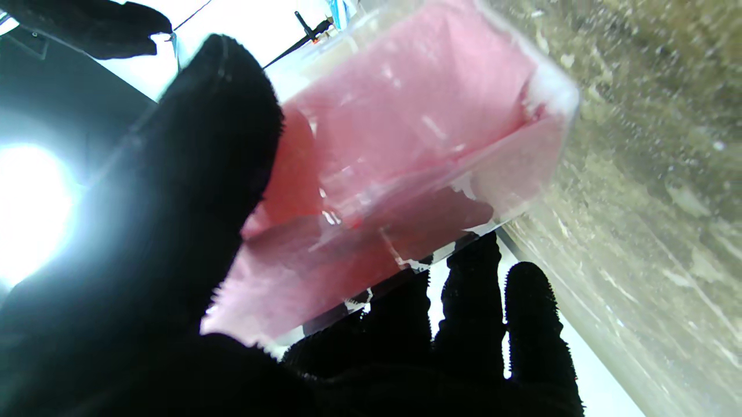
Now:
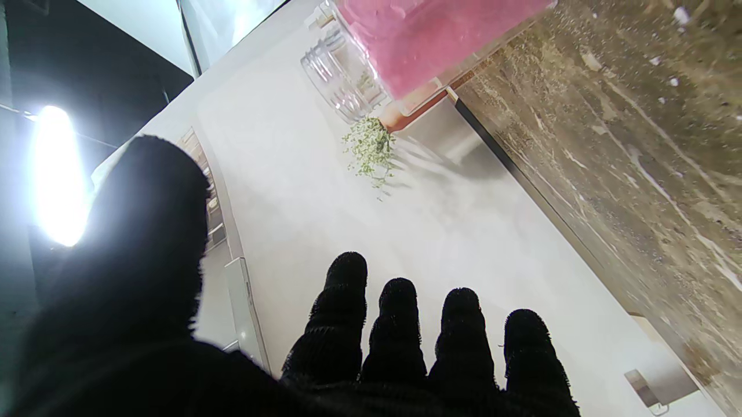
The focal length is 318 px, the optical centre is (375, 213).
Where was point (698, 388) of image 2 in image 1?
out of view
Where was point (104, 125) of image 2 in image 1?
[87, 167]
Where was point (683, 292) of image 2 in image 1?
out of view
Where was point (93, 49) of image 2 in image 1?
[87, 92]
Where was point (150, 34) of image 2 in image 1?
[147, 81]
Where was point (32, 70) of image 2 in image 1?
[19, 110]
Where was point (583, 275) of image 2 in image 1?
[607, 386]
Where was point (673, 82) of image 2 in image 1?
out of view
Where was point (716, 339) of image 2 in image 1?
out of view
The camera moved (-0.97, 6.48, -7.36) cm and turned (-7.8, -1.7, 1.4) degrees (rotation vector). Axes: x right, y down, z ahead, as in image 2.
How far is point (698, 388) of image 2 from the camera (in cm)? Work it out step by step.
Same point in image 1: out of view, so can't triangulate
Depth ≈ 41.2 cm
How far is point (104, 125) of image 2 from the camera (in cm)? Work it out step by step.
Same point in image 1: (87, 167)
Lens distortion: small
Without the rotation = (87, 167) rotated by (7.8, 1.7, -1.4) degrees = (95, 131)
Parallax in x = 95 - 104 = -9 px, too small to triangulate
Depth ≈ 246.4 cm
